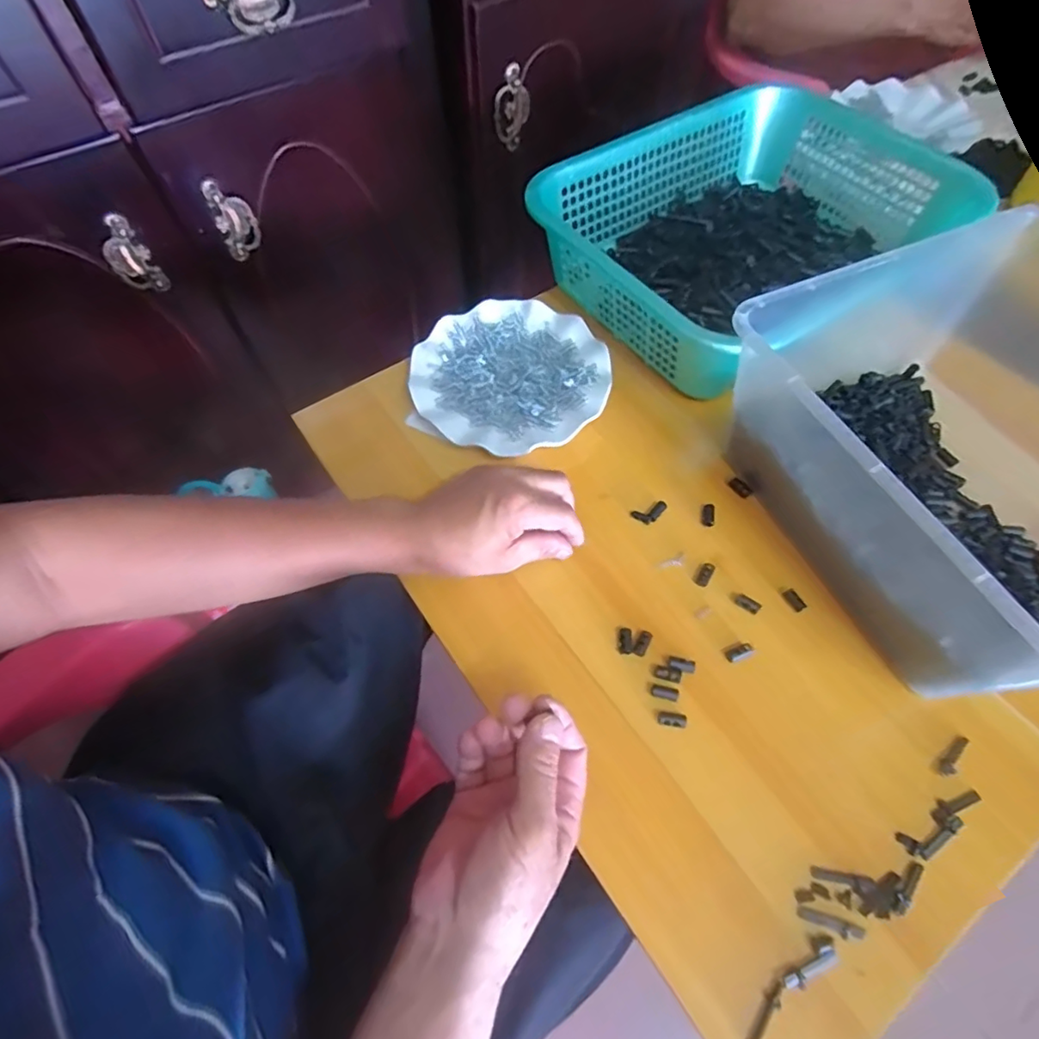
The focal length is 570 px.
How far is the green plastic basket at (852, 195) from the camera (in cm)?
58.6
